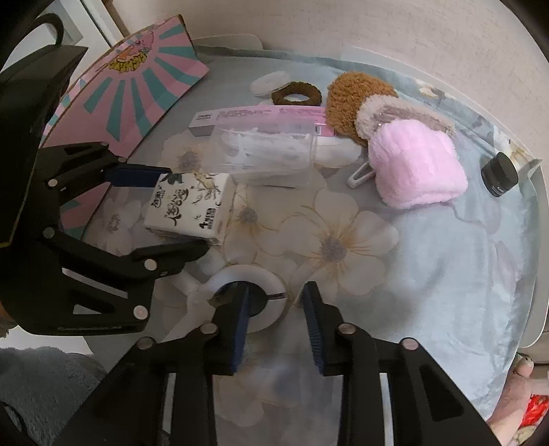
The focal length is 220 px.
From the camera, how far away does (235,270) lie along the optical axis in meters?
0.13

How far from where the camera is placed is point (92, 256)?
0.07 meters

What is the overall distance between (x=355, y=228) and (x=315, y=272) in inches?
1.53

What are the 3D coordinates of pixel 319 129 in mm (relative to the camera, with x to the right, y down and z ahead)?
(36, -75, 159)

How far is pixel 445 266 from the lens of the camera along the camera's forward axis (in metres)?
0.11

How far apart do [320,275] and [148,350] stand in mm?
102

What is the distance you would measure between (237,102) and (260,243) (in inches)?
6.10

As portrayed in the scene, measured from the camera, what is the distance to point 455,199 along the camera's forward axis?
126 millimetres

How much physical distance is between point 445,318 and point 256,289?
13.2 centimetres

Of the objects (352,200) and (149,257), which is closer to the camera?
(149,257)

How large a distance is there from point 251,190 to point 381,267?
0.10 meters

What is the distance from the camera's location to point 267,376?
0.11m

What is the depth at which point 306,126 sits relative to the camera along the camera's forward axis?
15.9cm

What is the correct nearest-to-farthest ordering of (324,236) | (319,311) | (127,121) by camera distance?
1. (319,311)
2. (324,236)
3. (127,121)

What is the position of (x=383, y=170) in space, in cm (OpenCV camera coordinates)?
(7.1, -3.5, 12.4)

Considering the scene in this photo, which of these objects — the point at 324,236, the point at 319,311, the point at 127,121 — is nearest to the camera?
the point at 319,311

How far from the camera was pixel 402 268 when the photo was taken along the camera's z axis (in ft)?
0.39

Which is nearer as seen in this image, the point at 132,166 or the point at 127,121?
the point at 132,166

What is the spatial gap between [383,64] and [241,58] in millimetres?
189

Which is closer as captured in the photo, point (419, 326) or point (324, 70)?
point (419, 326)

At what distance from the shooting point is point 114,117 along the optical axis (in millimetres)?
176

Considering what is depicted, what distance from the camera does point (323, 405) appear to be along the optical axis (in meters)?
0.10

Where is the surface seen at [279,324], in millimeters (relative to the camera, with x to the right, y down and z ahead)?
(3, 62, 121)
